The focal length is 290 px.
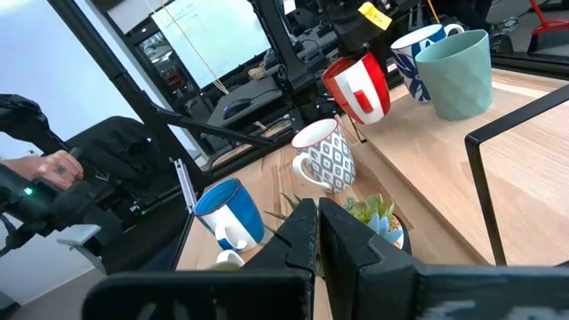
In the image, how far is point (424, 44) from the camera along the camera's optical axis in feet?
1.459

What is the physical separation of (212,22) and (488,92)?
3324 mm

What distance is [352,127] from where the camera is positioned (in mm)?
680

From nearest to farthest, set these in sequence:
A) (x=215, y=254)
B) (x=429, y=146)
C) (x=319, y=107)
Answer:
(x=429, y=146) → (x=215, y=254) → (x=319, y=107)

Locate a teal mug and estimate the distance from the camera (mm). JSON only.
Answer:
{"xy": [455, 73], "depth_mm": 367}

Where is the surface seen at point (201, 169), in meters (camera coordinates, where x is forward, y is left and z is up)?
(0.825, 0.254, -0.021)

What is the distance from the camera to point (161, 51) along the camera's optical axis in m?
3.256

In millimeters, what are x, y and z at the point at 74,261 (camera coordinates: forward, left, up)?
(2911, 2202, -1019)

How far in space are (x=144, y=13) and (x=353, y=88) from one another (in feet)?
11.950

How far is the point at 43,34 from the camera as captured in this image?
220.8cm

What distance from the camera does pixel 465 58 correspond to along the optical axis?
13.93 inches

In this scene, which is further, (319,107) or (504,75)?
(319,107)

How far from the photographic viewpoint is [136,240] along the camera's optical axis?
1375 mm

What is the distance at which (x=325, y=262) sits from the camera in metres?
0.089

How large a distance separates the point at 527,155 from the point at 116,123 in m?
1.879

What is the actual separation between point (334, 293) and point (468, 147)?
4.99 inches

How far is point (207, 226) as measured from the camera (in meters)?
0.442

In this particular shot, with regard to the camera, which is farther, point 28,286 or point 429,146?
point 28,286
